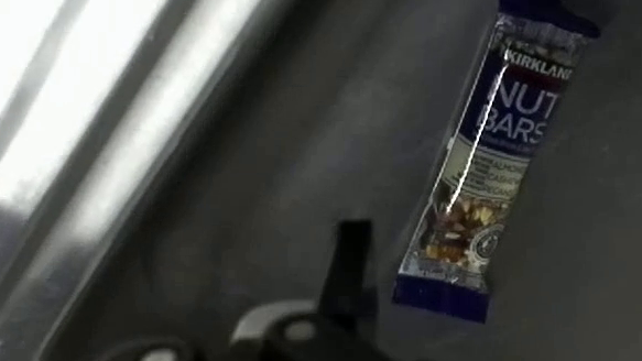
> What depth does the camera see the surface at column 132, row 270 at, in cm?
36.1 centimetres
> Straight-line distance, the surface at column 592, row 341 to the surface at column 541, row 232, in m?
0.073 metres
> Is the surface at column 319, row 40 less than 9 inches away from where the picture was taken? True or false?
false
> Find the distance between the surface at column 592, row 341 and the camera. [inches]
15.9 inches
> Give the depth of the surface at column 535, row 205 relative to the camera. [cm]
36.9 centimetres
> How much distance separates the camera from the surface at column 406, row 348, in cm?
40.8 centimetres
